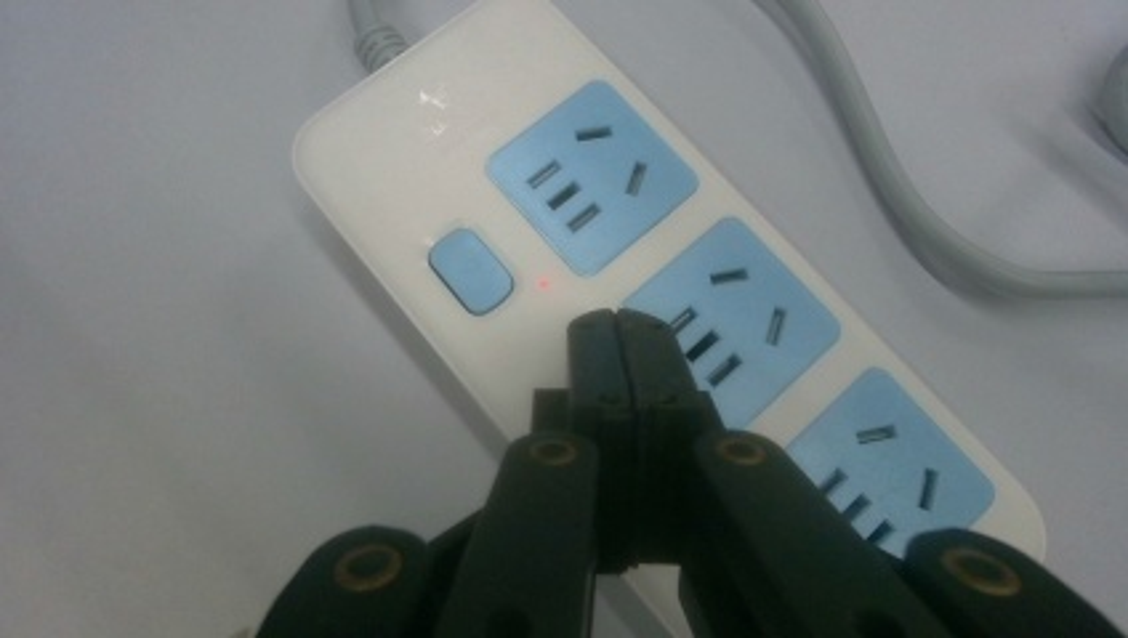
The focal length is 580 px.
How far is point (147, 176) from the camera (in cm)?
14.9
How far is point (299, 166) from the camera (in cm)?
12.1
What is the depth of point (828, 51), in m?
0.159
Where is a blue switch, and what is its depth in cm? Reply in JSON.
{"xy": [472, 269], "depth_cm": 11.7}
